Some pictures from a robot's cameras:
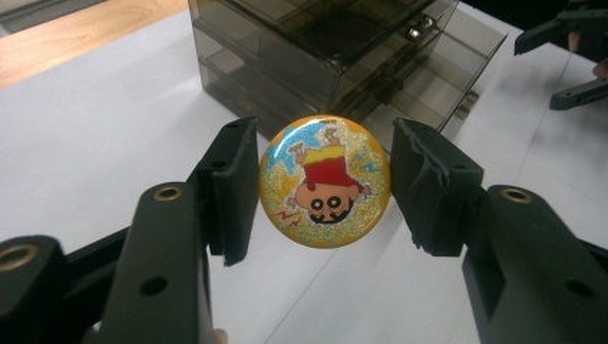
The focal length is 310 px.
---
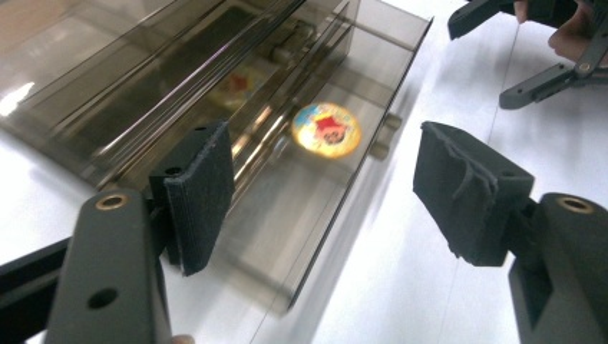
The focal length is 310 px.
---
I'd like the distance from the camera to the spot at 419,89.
around 283 mm

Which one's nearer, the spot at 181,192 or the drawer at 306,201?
the spot at 181,192

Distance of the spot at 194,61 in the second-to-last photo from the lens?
around 315 mm

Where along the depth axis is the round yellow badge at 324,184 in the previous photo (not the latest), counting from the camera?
around 93 mm

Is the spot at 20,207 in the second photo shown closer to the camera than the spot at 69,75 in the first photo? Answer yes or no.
yes

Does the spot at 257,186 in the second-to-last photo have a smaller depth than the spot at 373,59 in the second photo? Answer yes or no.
yes

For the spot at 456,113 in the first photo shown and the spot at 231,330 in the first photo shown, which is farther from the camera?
the spot at 456,113 in the first photo shown

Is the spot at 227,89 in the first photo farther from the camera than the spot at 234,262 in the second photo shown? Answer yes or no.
yes

